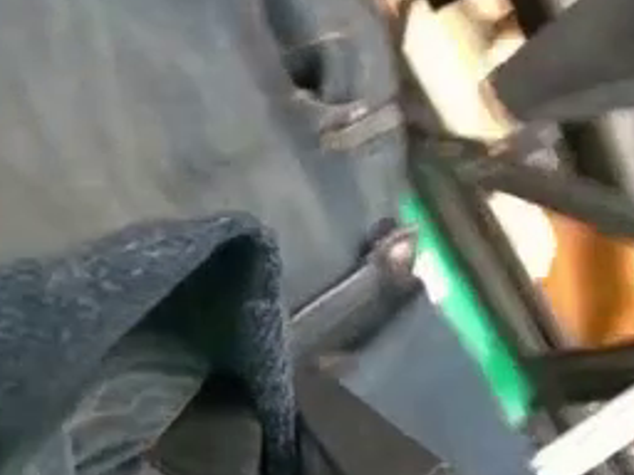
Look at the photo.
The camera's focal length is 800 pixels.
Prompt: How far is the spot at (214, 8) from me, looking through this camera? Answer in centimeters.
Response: 40.3 centimeters

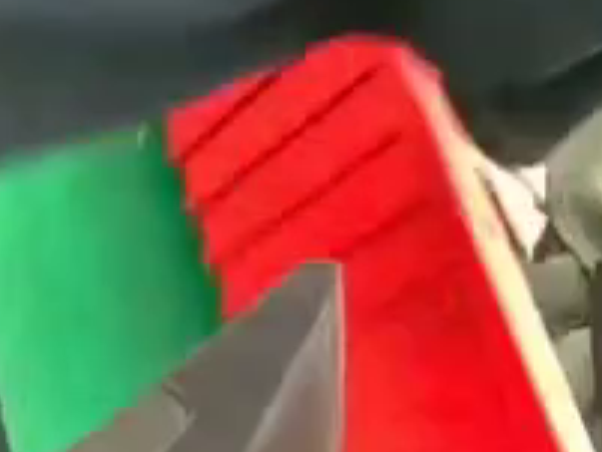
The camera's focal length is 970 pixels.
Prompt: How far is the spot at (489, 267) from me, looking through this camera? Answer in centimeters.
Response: 40.1 centimeters

